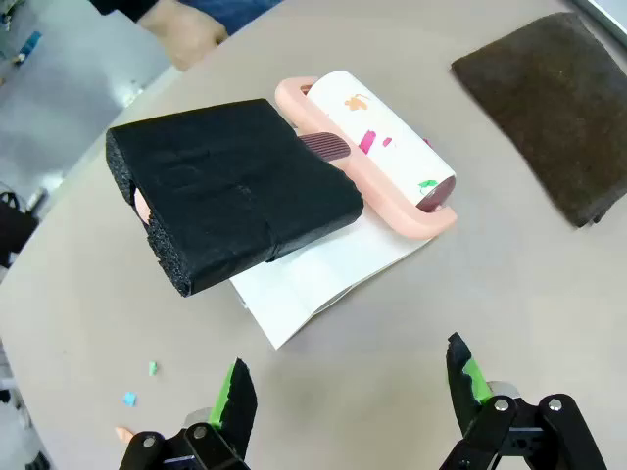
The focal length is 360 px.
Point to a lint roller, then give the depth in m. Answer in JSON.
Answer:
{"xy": [382, 146], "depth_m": 0.195}

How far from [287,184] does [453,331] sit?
158 millimetres

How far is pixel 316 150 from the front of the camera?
6.79 inches

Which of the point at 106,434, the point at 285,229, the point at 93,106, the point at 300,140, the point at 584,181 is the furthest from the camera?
the point at 93,106

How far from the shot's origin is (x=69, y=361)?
277 millimetres

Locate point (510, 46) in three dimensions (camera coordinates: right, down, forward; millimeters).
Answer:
(172, -170, 244)

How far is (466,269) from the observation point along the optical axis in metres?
0.230

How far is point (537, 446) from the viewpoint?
0.073m

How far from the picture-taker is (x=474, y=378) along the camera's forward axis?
9.7 cm

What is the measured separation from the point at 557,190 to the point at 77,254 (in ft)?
1.389

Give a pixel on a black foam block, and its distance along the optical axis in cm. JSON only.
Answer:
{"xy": [236, 192], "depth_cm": 13.3}

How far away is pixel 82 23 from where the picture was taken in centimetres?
101.0

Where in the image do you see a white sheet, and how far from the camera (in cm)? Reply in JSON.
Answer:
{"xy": [323, 279], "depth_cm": 15.7}

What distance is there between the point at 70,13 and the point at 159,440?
1.554 m

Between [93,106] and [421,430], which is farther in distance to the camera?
[93,106]

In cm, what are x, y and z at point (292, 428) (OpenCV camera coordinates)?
(-1.5, 13.6, 23.2)

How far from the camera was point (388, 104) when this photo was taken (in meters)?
0.264

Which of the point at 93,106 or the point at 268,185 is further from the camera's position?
the point at 93,106

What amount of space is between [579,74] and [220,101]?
0.324m

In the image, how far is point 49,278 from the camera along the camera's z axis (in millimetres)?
298
